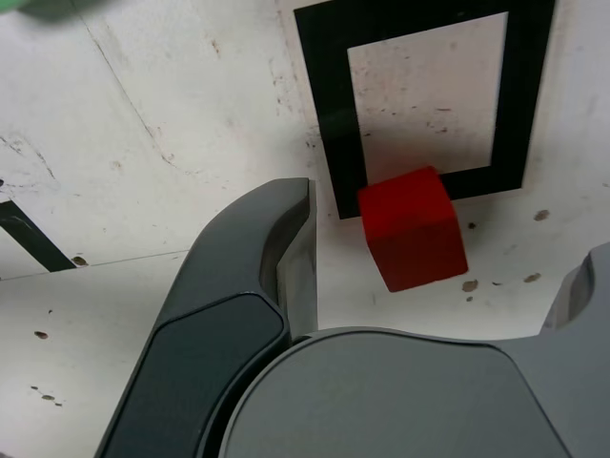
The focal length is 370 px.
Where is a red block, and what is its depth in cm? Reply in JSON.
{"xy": [412, 228], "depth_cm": 16.2}
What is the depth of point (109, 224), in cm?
20.9
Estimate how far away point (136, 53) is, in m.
0.15
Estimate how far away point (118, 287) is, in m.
0.24
